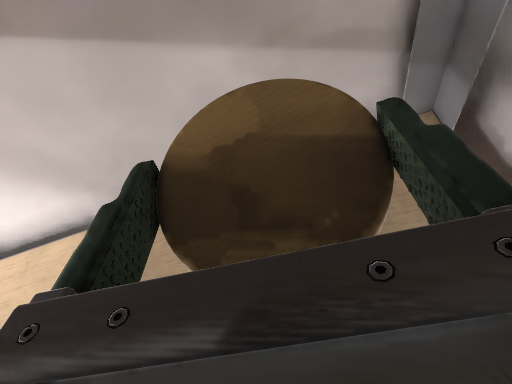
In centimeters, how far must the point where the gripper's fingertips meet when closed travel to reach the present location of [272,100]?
2.4

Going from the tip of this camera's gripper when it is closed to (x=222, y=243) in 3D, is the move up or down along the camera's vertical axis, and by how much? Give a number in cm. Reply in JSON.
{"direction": "down", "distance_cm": 3.8}

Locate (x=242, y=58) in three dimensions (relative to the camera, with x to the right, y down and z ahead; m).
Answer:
(-0.011, -0.107, 0.269)

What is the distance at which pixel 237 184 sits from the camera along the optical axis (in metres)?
0.14

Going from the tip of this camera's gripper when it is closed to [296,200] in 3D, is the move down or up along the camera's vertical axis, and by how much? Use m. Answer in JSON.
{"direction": "down", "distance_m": 0.022}

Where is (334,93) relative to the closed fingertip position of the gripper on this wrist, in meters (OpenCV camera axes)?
(0.030, -0.024, -0.005)

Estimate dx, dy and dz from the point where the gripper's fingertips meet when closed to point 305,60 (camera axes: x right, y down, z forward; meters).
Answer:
(0.038, -0.093, 0.134)

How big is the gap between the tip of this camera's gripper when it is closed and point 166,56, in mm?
148

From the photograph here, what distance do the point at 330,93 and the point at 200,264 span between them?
9.1 centimetres

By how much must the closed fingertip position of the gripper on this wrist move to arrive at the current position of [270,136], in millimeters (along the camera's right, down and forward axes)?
(3, -5, -7)

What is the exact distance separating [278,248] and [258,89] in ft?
0.26

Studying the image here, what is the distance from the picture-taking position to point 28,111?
0.27m

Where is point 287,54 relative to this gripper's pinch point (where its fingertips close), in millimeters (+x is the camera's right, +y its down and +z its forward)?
(22, -94, 124)

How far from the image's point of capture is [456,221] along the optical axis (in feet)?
0.20

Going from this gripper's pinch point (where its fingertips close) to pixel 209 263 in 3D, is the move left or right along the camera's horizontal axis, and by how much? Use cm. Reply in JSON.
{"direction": "left", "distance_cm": 2.1}

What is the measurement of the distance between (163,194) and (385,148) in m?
0.09

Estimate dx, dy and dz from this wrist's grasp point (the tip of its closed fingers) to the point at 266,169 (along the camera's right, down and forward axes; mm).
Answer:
(1, 9, -14)

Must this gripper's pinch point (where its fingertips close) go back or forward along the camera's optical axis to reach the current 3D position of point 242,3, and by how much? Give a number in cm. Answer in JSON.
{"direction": "forward", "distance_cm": 7.9}

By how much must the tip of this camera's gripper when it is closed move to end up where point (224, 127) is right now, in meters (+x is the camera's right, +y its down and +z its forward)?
(-0.018, -0.011, 0.002)

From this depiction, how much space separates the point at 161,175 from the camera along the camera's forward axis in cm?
15.0
